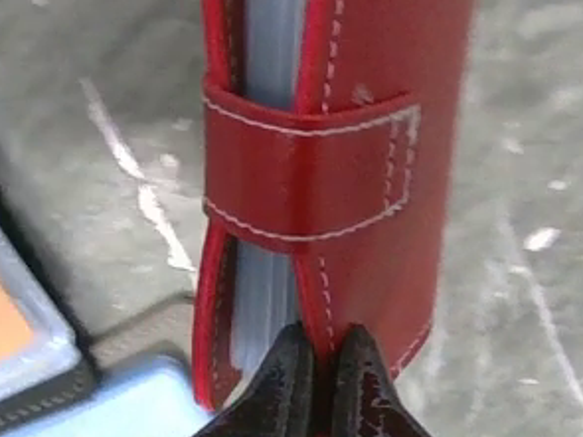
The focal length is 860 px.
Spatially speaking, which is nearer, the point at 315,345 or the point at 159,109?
the point at 315,345

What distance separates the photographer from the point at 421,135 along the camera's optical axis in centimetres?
14.3

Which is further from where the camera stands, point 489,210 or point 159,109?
point 489,210

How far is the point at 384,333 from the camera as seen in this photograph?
0.16 meters

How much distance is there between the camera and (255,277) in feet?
0.46

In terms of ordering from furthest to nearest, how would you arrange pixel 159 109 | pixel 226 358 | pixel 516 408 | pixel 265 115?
pixel 516 408 > pixel 159 109 > pixel 226 358 > pixel 265 115

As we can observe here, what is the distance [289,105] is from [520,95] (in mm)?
98

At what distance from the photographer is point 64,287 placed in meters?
0.20

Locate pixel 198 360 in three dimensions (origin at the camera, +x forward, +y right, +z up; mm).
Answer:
(148, -16, -25)

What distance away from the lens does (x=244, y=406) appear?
104 millimetres

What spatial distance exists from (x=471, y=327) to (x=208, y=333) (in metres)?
0.10

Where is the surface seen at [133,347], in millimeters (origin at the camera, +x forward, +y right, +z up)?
(210, -38, -31)

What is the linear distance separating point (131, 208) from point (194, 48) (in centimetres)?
4.0

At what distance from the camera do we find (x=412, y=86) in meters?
0.14

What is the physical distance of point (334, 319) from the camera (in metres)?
0.14

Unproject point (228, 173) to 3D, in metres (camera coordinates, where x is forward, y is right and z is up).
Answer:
(0.125, -0.009, 0.007)

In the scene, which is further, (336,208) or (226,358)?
(226,358)

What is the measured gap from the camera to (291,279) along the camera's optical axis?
0.14 meters

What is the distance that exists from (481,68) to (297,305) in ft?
0.29

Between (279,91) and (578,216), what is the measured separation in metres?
0.12

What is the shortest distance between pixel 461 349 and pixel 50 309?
0.11 metres

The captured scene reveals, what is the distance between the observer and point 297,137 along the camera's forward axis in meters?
0.12

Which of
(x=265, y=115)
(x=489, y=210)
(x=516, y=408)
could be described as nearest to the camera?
(x=265, y=115)
